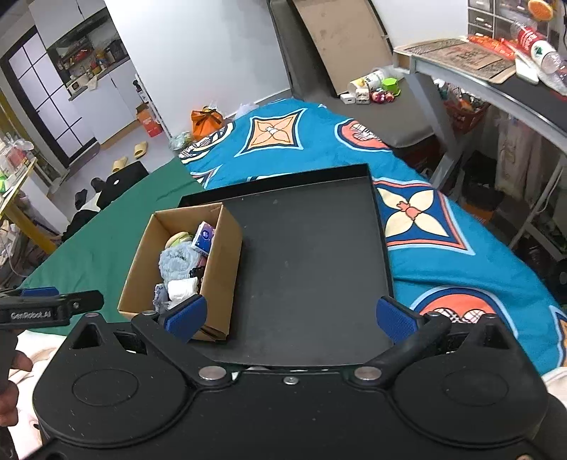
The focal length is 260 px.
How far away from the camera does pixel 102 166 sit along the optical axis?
2038 millimetres

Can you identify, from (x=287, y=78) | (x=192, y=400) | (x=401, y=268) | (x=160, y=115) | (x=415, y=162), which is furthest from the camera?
(x=287, y=78)

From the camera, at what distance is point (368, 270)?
400mm

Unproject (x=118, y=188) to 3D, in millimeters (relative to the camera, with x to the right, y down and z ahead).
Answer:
(-945, -249, 1220)

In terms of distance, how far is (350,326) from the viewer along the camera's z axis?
14.12 inches

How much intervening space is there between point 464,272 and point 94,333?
44.1 cm

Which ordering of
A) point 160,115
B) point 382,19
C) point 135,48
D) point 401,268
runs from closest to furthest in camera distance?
point 401,268 → point 382,19 → point 135,48 → point 160,115

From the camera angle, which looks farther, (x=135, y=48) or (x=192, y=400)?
(x=135, y=48)

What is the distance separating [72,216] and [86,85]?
1335mm

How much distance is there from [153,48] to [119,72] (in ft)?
4.067

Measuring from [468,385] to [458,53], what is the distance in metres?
0.544

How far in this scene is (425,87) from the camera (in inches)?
16.34

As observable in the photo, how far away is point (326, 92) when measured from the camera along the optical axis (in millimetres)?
837

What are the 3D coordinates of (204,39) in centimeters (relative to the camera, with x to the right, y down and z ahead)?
(-53.6, -120.1, 125.0)

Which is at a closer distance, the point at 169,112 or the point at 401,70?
the point at 401,70

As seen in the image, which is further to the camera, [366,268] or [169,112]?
[169,112]

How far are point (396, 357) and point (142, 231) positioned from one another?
68.1cm

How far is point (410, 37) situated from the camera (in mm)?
708

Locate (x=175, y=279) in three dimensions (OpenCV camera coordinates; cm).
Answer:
(-18.6, 7.4, 39.4)

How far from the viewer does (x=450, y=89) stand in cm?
51.0

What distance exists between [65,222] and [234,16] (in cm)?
193.2

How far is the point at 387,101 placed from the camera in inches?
29.01

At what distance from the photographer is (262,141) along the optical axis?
68.4 cm
